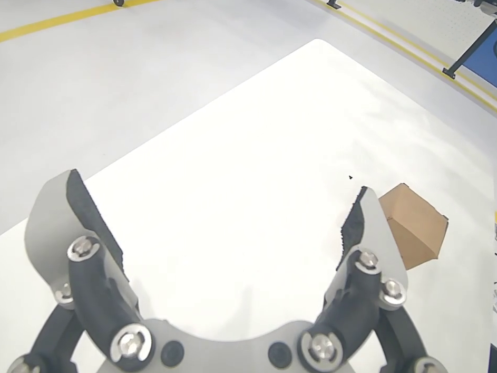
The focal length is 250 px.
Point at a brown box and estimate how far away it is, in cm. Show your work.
Position in the image: (417, 227)
Edges: (402, 183), (432, 259)
Apparent span = √((432 − 402)² + (259 − 183)²) = 82 px
Physical span ≈ 10.6 cm
Depth = focal length × physical span / apparent span = 250 × 10.6 / 82 = 32.3 cm
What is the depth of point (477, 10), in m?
1.99
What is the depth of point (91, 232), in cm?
8.4
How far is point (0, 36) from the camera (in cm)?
132.7
